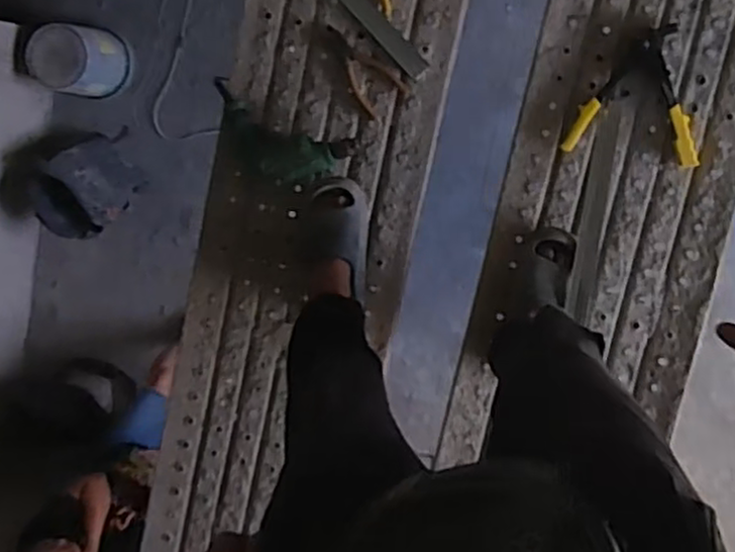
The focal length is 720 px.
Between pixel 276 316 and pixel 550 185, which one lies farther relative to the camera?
pixel 276 316

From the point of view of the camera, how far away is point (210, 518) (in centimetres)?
151.7

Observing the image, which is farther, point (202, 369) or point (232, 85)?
point (202, 369)

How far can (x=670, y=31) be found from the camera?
1195 mm

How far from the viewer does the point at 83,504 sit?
255.9 centimetres

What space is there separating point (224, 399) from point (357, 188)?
502mm

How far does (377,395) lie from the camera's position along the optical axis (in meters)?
1.00

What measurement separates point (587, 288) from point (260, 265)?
60.0 centimetres

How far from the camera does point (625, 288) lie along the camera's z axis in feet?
4.25

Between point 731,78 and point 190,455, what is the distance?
1251 millimetres

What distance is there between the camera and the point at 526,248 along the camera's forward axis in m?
1.30

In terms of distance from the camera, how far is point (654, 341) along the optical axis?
50.79 inches

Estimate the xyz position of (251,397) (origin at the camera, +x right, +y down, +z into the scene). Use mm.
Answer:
(-222, 232, 1471)

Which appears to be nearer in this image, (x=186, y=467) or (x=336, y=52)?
(x=336, y=52)

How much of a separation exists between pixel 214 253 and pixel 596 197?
2.364 ft

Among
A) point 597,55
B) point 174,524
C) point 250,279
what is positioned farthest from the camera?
point 174,524

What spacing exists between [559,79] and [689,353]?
53.9cm

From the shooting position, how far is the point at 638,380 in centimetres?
130.3

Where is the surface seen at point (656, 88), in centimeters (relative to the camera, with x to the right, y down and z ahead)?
(51.0, -32.7, 121.0)

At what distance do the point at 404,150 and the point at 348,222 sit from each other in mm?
167

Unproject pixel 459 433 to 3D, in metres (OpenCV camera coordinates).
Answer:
(0.175, 0.290, 1.390)

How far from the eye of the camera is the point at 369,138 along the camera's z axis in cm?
130.7

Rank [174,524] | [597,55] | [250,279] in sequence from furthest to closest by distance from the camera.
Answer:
[174,524] → [250,279] → [597,55]
